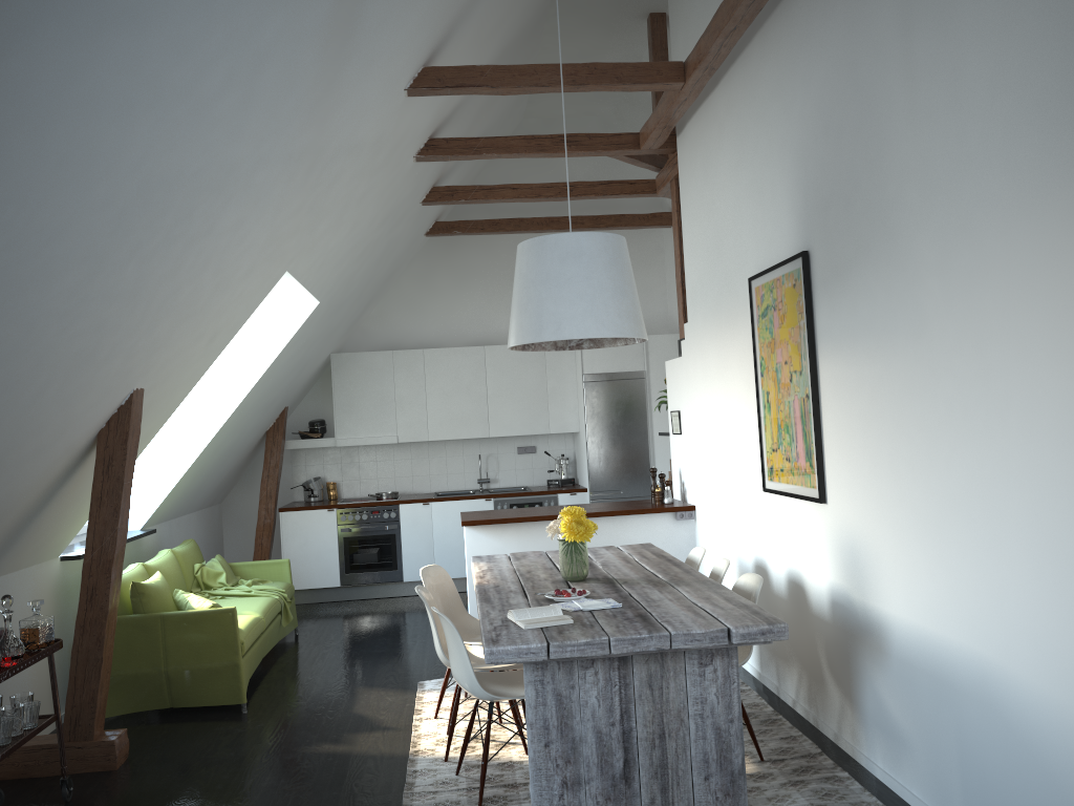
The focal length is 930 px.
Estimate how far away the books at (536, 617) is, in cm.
374.4
